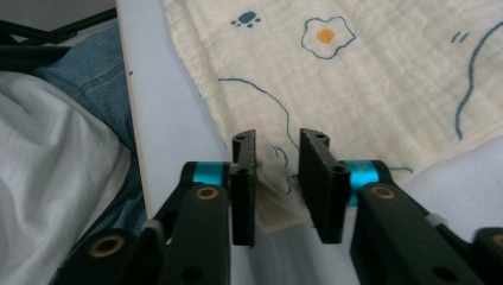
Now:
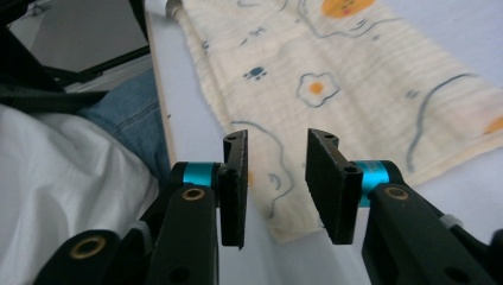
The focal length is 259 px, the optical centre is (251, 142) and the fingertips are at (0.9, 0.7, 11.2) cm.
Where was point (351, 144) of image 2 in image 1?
[376, 104]
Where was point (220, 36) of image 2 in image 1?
out of view
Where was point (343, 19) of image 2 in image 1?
out of view
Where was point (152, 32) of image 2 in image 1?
out of view
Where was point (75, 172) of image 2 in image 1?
[20, 141]
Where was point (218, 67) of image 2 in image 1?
[199, 12]
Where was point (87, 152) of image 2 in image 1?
[41, 118]
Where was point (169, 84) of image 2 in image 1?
[133, 34]
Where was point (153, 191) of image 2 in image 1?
[124, 163]
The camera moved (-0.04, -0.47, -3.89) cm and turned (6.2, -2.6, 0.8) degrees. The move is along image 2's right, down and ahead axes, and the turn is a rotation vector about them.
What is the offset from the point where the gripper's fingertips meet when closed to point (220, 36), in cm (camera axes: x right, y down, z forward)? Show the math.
In image 1: out of view, so can't triangulate
Depth by eye ≈ 23.9 cm
Right of the camera = (x - centre x) × depth / focal length = (220 - 251) × 23.9 / 259 = -2.9 cm
Down from the camera = (y - centre y) × depth / focal length = (36 - 142) × 23.9 / 259 = -9.8 cm
From the fingertips = (right, down, depth) - fingertips = (-2.9, -9.8, 23.9) - (0.9, 0.7, 11.2) = (-3.8, -10.5, 12.7) cm
Between the fingers? no
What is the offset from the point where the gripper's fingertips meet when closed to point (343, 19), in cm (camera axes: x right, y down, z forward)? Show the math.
In image 1: out of view, so can't triangulate
Depth by eye ≈ 20.9 cm
Right of the camera = (x - centre x) × depth / focal length = (343 - 251) × 20.9 / 259 = 7.4 cm
Down from the camera = (y - centre y) × depth / focal length = (19 - 142) × 20.9 / 259 = -9.9 cm
From the fingertips = (right, down, depth) - fingertips = (7.4, -9.9, 20.9) - (0.9, 0.7, 11.2) = (6.5, -10.6, 9.7) cm
Between the fingers? no
